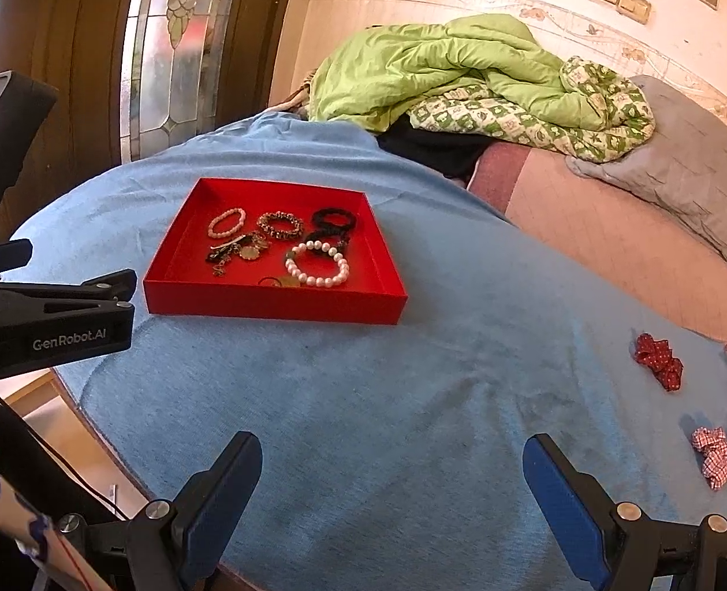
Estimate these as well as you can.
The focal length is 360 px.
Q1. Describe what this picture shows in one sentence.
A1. A robot gripper is over a blue cloth-covered surface with a red tray of bracelets and two scrunchies on it, and a green blanket is heaped in the background.

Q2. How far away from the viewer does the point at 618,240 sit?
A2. Looks like 589 mm.

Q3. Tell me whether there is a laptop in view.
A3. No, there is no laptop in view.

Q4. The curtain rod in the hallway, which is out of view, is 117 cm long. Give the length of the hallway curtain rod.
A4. 117 cm

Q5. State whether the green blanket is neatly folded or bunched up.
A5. Bunched up

